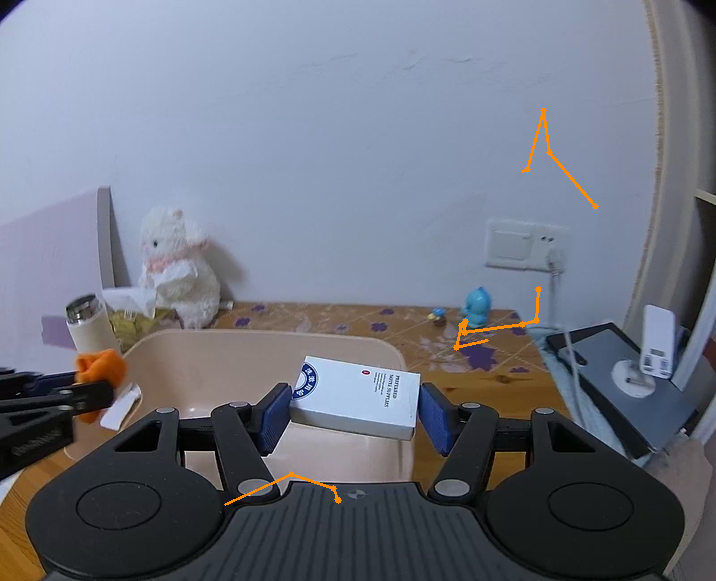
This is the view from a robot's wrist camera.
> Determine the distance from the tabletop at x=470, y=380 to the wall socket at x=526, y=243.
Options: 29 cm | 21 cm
29 cm
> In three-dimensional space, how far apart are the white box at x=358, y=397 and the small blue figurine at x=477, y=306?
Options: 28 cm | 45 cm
45 cm
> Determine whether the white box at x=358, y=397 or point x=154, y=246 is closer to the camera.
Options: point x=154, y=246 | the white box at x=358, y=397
the white box at x=358, y=397
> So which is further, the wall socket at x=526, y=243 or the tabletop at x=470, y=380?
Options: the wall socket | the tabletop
the wall socket
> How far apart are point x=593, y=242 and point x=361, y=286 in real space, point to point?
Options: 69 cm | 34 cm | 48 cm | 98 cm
48 cm
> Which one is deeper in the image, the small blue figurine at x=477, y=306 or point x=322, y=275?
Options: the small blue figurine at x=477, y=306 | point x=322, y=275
point x=322, y=275
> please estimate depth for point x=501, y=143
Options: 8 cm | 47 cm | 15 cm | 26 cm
47 cm
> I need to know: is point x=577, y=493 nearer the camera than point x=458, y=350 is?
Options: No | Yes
Yes
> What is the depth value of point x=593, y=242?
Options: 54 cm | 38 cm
54 cm
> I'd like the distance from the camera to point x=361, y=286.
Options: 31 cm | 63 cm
63 cm
